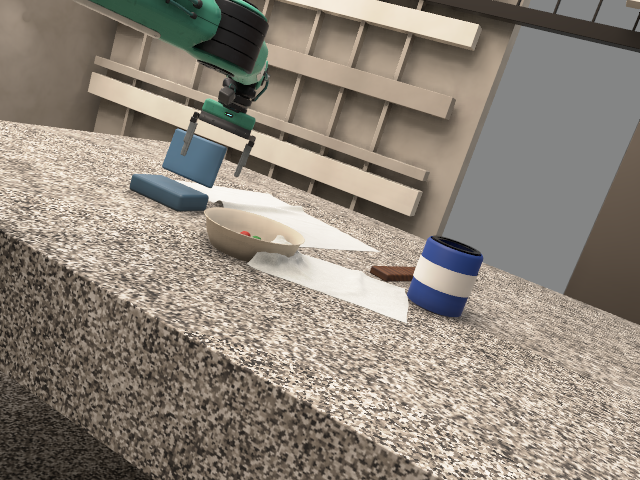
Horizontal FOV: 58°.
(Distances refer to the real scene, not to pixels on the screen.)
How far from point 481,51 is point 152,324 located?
179.0cm

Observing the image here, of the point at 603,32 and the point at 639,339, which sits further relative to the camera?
the point at 603,32

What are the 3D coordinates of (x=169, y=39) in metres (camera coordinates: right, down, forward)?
(-0.206, -0.274, 0.783)

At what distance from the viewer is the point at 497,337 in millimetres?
1081

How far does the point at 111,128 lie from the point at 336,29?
1.287 m

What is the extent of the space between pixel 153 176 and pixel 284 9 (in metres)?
1.424

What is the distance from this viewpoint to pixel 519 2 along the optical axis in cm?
196.6

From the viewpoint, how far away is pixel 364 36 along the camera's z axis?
2.246 meters

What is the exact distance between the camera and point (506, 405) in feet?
2.575

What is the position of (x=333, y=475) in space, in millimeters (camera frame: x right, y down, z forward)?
(14, 252, 612)

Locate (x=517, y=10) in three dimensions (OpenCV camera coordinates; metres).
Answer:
(0.677, -0.786, 1.961)

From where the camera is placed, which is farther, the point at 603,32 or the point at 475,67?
the point at 475,67

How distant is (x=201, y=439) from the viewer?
68.6 centimetres

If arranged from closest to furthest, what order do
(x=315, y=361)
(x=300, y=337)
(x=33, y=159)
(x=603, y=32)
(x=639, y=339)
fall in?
(x=315, y=361) < (x=300, y=337) < (x=33, y=159) < (x=639, y=339) < (x=603, y=32)

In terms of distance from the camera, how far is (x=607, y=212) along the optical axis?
1.929 m

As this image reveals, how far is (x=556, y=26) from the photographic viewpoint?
191.2cm

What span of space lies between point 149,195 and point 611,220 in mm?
1514

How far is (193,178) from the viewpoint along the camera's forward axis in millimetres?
1303

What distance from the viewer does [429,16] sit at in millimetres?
2081

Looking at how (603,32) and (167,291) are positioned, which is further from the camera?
(603,32)

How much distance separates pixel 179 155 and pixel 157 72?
161.0cm

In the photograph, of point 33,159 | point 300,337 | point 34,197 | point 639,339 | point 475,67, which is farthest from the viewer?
point 475,67

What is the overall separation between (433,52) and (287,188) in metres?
0.777
